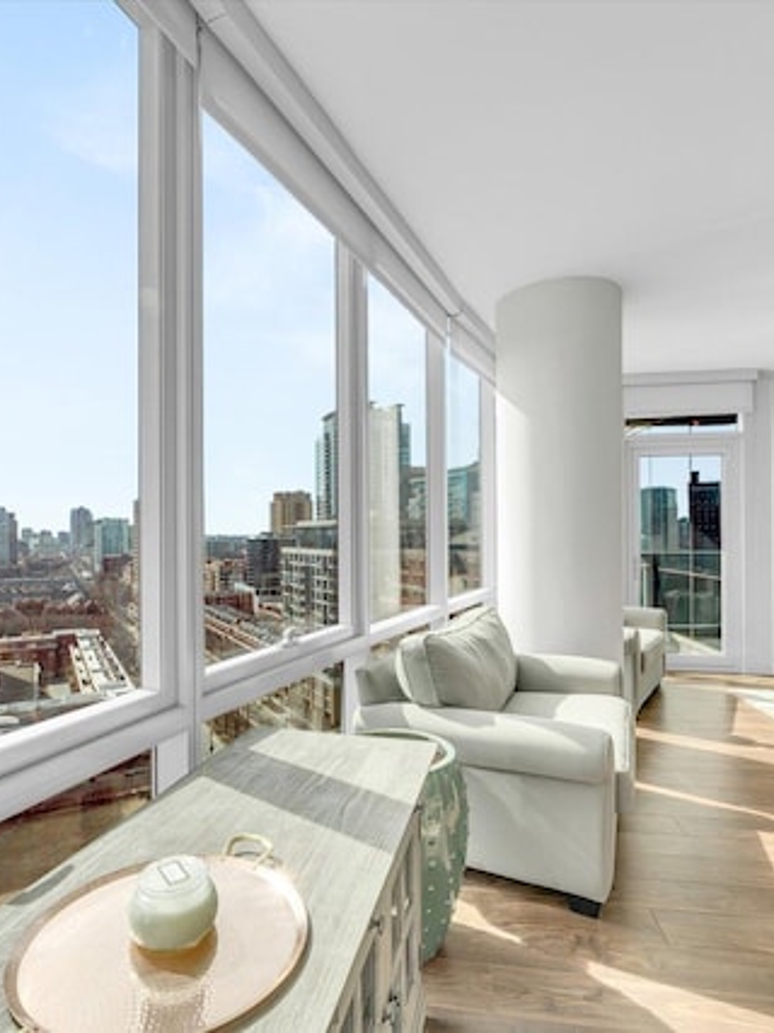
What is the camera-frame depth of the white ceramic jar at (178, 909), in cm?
83.3
